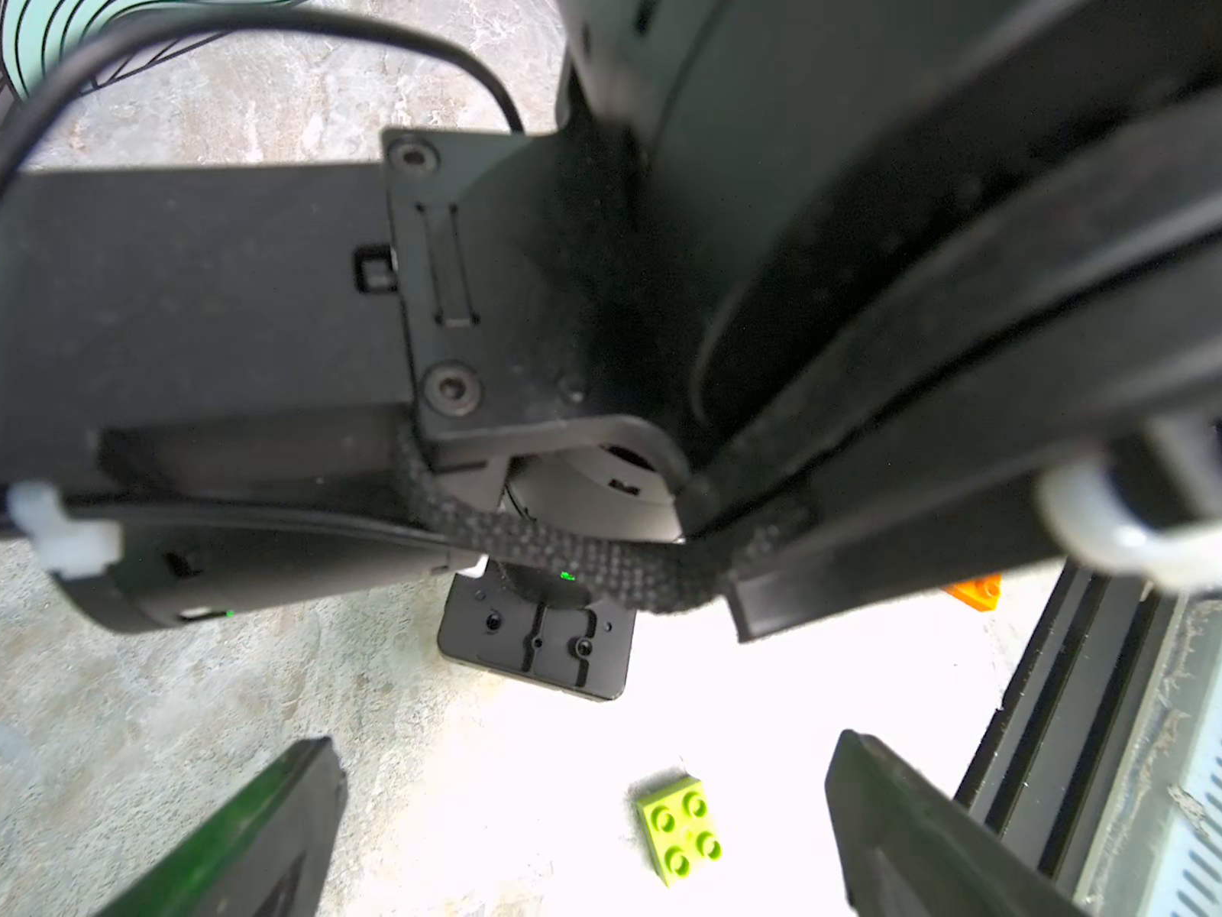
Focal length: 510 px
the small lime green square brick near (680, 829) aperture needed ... 3.2 cm.
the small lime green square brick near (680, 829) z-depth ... 24.4 cm.
